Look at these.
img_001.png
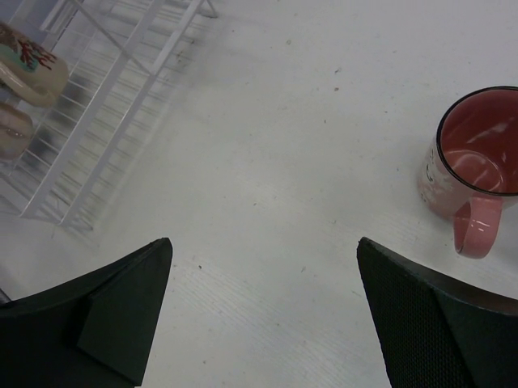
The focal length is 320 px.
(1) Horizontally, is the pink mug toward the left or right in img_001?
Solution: Right
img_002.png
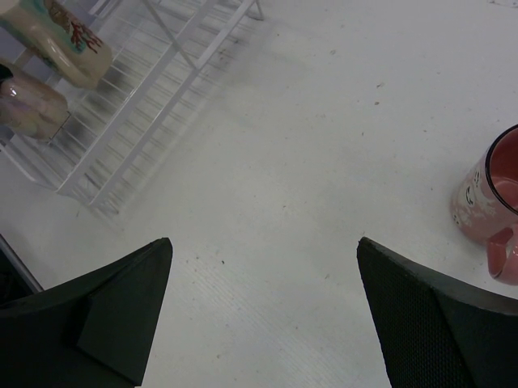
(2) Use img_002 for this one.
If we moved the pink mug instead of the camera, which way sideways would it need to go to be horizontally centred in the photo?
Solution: Left
